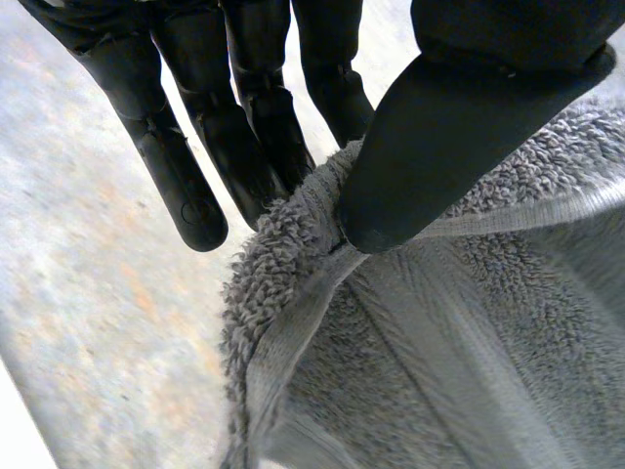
Question: please estimate depth for the surface at (206, 423)
Answer: 24.6 in

Question: Give the depth of the surface at (109, 410) relative to the camera.
Answer: 23.6 in

Question: I'm trying to figure out if the surface at (379, 57) or the surface at (151, 431) is closer to the camera. Which?
Answer: the surface at (151, 431)

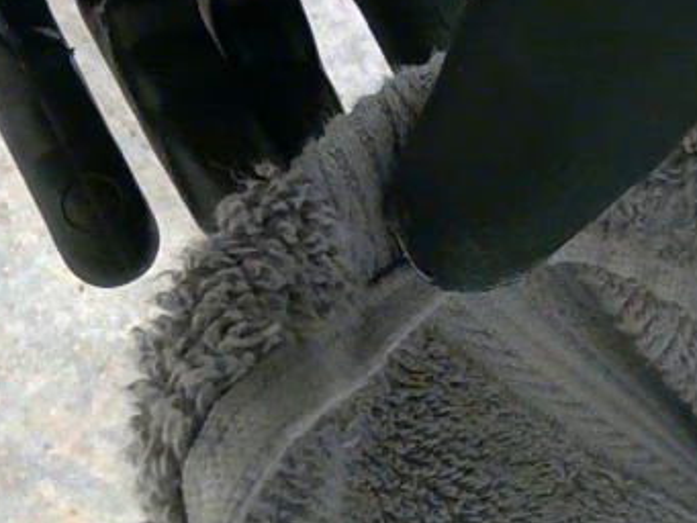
Question: please estimate depth for the surface at (352, 84)
Answer: 30.9 in

Question: Give the depth of the surface at (350, 54) relative to the camera.
Answer: 31.0 in

